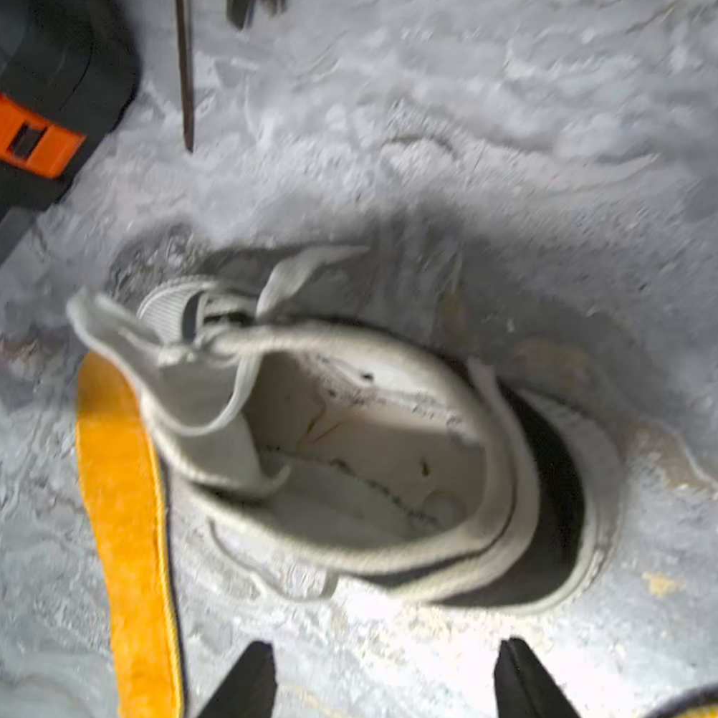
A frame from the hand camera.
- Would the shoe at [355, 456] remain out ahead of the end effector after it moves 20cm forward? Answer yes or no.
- No
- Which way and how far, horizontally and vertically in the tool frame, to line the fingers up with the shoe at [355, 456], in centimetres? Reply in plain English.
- To center the shoe at [355, 456] on the tool axis, the gripper moves 1.7cm to the left and 3.2cm down.
